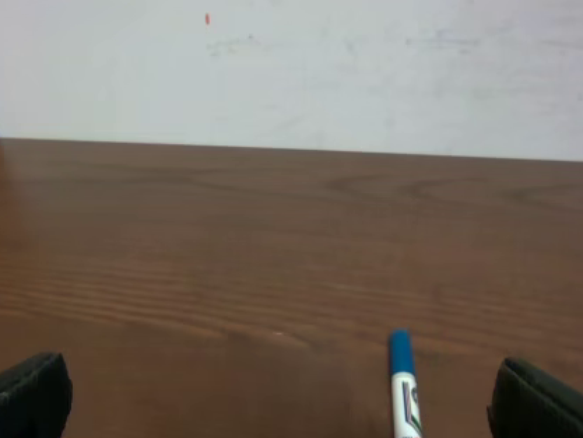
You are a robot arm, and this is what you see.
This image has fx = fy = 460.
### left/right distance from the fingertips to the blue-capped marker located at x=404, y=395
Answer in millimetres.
right by 76 mm

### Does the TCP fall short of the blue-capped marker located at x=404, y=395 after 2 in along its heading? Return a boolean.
true

